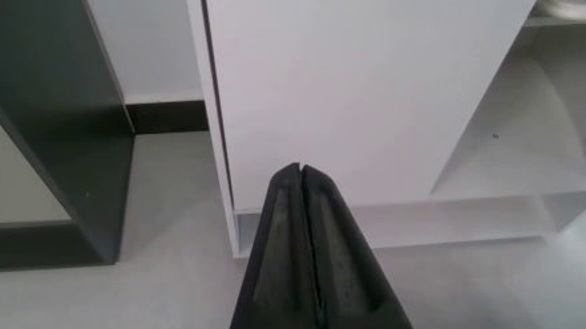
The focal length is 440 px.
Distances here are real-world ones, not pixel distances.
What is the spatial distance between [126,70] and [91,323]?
387 millimetres

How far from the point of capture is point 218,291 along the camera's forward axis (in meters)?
0.622

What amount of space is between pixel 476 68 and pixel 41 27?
1.434 ft

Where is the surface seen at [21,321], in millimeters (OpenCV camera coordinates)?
(-382, 221, 577)

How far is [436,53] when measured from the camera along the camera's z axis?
0.387 m

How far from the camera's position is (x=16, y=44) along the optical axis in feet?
1.343

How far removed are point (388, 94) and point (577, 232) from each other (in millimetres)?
496

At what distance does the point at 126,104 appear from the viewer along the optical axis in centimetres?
73.8

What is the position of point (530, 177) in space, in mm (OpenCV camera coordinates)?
(307, 18, 588)

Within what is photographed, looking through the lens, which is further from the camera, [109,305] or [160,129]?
[160,129]

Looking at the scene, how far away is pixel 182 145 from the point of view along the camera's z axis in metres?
0.774

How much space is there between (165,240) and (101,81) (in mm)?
254

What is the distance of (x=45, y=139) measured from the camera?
44.9 cm

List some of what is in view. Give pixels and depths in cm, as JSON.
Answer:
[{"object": "floor", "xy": [41, 325], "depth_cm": 57.5}]

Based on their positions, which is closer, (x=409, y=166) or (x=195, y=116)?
(x=409, y=166)

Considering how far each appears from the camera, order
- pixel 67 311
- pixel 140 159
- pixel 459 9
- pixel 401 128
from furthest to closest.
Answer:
pixel 140 159, pixel 67 311, pixel 401 128, pixel 459 9

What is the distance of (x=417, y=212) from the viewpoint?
2.246ft

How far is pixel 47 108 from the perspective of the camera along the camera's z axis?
45.9 cm
